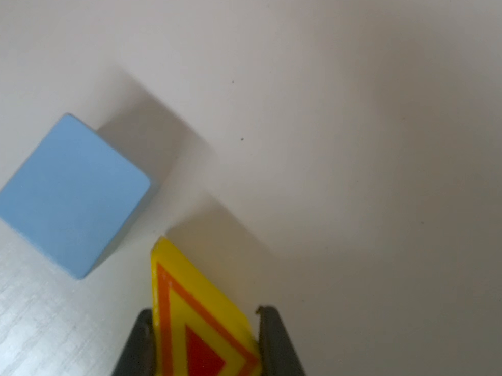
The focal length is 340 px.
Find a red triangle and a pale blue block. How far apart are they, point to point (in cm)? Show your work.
Red triangle: at (204, 365), depth ≈ 7.2 cm
Pale blue block: at (68, 201), depth ≈ 9.2 cm
Gap in the image plane ≈ 4.6 cm
Depth gap = 9.2 - 7.2 = 2.0 cm
Total distance = √(gap in the image plane² + depth gap²) = √(4.6² + 2.0²) = 5.0 cm
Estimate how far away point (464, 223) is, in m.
0.129
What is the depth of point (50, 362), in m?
0.105
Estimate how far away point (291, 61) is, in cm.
13.1
